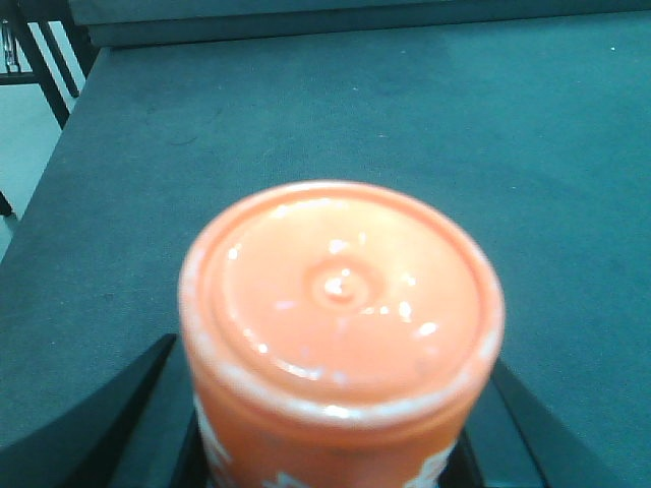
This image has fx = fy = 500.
Check whether the orange canister @ (341,295) lies at a greater depth than the spot at (617,447). -> no
Kindly provide the distance between the orange canister @ (341,295) and the spot at (241,74). -> In the real scene, the orange canister @ (341,295) and the spot at (241,74) are separated by 75.4 cm, point to point.
Please determine whether the spot at (404,473) is closer to the camera than the spot at (275,154). -> yes
From the camera's point of view, is the spot at (241,74) more than 200 cm away? -> no
Which is nearer in depth, the spot at (478,380) or the spot at (172,96)? -> Looking at the spot at (478,380) and the spot at (172,96), the camera sits closer to the spot at (478,380).
What depth does the camera see the spot at (89,143) at? -> The camera's distance to the spot at (89,143) comes out to 69.2 cm.
